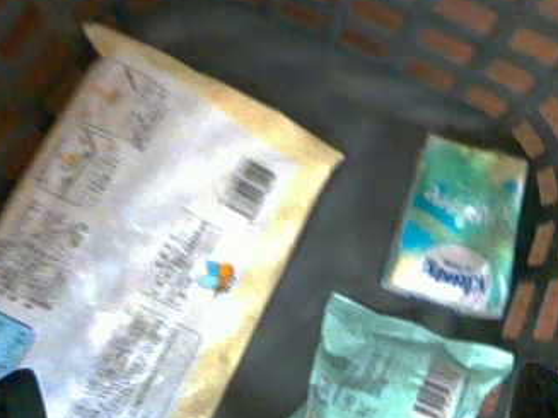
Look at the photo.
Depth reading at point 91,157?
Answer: Point 91,157 sits about 23.2 centimetres away.
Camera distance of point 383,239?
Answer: 27.4 centimetres, roughly.
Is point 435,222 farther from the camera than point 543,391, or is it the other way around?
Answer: Point 435,222 is more distant.
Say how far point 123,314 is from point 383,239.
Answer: Somewhere around 12.7 centimetres.
